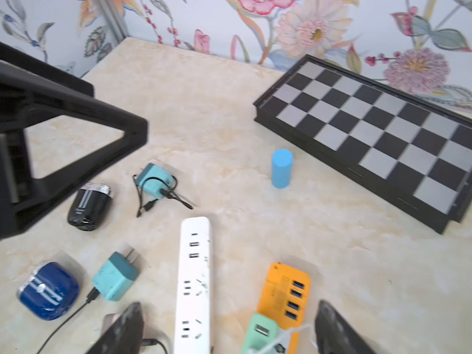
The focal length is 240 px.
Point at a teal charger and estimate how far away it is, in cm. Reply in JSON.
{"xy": [115, 278], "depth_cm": 31.5}
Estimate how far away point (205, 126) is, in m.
0.472
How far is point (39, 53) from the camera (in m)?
0.583
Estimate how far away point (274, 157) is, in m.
0.343
